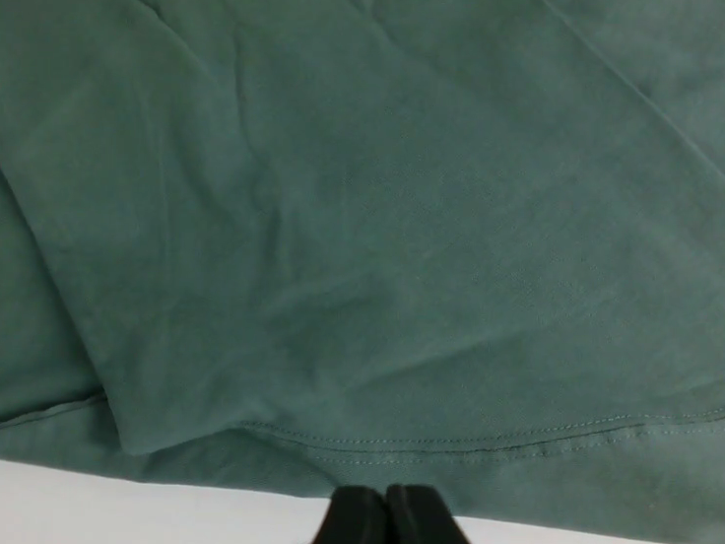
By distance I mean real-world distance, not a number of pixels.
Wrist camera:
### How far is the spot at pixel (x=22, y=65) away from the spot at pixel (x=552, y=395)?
The distance of the spot at pixel (x=22, y=65) from the spot at pixel (x=552, y=395) is about 22 centimetres.

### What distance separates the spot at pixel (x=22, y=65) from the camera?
The camera is separated from the spot at pixel (x=22, y=65) by 33 centimetres.

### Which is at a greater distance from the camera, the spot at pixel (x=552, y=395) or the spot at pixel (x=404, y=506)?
Between the spot at pixel (x=552, y=395) and the spot at pixel (x=404, y=506), the more distant from the lens is the spot at pixel (x=552, y=395).

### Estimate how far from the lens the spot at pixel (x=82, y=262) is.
The picture puts the spot at pixel (x=82, y=262) at a depth of 32 centimetres.

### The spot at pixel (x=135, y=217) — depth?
The spot at pixel (x=135, y=217) has a depth from the camera of 32 centimetres.

